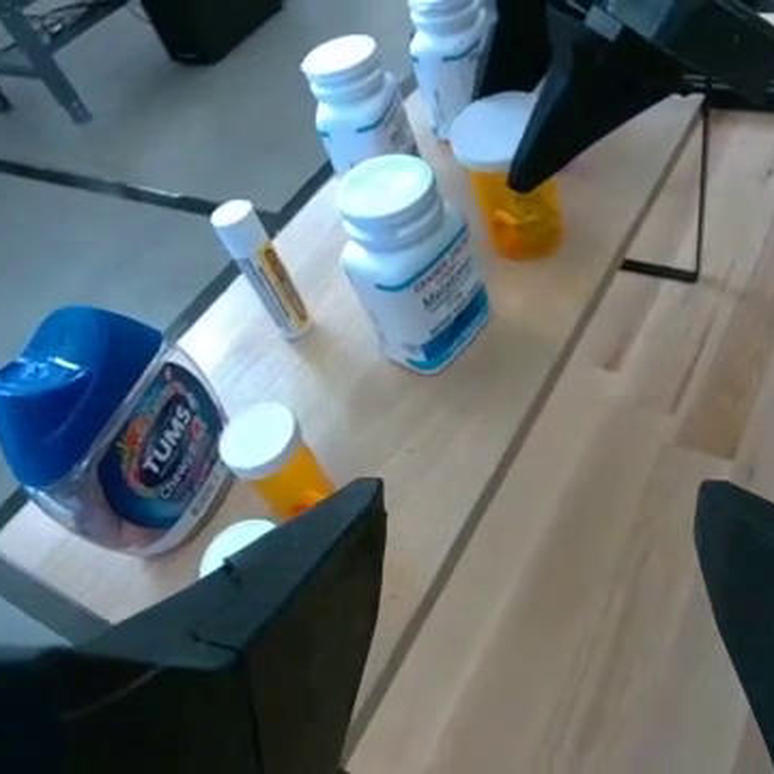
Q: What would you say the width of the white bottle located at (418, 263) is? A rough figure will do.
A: ~5 centimeters
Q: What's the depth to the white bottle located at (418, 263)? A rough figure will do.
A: ~28 centimeters
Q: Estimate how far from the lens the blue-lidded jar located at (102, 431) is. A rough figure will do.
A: ~23 centimeters
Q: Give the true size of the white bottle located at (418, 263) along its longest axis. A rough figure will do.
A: ~9 centimeters
